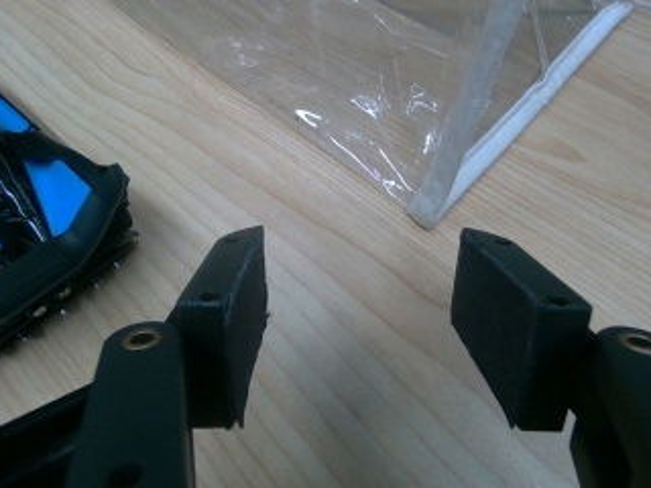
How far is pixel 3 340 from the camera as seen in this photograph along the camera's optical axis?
0.117m

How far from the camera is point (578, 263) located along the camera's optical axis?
149 millimetres

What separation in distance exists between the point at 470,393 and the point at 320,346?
0.043 meters

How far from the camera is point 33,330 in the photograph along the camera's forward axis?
12.4 centimetres

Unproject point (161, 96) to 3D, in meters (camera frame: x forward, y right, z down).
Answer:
(0.184, -0.069, -0.062)

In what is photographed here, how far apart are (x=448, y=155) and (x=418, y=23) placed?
0.129 m

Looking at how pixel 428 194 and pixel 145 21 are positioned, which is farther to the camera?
pixel 145 21

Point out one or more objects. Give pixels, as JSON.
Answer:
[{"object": "clear plastic pouch", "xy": [456, 112]}]

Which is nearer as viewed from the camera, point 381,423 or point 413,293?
point 381,423

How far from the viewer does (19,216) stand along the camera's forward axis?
114mm

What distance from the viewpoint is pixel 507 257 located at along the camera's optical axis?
0.083m

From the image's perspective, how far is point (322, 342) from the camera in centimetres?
12.8

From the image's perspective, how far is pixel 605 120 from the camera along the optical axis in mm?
192

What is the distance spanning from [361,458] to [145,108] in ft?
0.503

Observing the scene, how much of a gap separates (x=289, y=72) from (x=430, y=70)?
0.213 feet

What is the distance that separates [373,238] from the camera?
0.491ft

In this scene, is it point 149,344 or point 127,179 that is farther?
point 127,179

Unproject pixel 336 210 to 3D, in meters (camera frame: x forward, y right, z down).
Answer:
(0.156, 0.004, -0.012)
